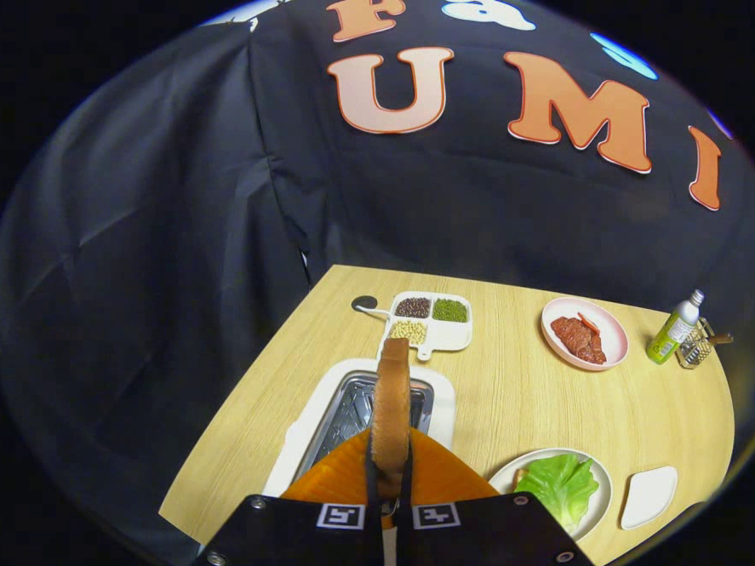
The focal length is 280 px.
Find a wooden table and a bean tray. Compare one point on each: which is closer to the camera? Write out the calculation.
Wooden table: at (511, 392), depth ~ 40.1 cm
Bean tray: at (430, 323), depth ~ 51.4 cm
Depths: 40.1 < 51.4
Closer to the camera: wooden table
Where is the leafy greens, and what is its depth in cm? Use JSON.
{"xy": [561, 484], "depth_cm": 23.6}
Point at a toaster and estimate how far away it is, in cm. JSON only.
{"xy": [357, 408], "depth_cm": 25.8}
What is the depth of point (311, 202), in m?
0.820
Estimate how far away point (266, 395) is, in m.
0.403
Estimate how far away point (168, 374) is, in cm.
56.6
